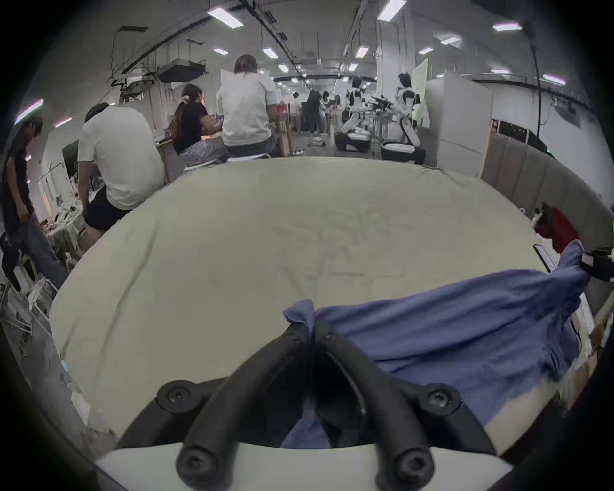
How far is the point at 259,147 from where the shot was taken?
3.850ft

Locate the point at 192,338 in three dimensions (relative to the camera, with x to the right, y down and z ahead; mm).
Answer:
(-158, 126, 197)

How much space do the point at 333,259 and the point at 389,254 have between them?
0.106 m

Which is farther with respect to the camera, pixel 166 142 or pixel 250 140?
pixel 166 142

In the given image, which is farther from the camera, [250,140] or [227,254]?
[250,140]

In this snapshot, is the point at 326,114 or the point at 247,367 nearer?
the point at 247,367

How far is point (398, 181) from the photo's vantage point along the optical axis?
2.015ft

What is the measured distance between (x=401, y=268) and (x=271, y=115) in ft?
4.446

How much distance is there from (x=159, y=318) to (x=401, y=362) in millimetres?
341

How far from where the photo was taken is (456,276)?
0.842ft

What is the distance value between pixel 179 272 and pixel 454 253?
21.94 inches

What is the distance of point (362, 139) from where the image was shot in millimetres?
2978

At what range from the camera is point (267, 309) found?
23.7 centimetres

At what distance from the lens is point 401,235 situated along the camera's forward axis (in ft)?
1.157

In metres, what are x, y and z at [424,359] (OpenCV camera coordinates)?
(0.125, 0.122, 0.143)

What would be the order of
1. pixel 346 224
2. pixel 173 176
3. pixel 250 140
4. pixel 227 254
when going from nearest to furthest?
pixel 227 254
pixel 346 224
pixel 250 140
pixel 173 176

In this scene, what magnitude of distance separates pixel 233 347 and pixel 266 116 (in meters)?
1.367

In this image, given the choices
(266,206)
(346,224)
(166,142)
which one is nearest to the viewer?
(346,224)

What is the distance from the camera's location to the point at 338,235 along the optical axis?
0.360m

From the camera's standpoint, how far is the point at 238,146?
44.37 inches

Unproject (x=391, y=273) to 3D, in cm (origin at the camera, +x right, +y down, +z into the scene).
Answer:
(13.8, 4.5, 27.8)

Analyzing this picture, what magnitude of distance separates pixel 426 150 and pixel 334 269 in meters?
3.620

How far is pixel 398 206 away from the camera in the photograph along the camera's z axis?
1.496ft
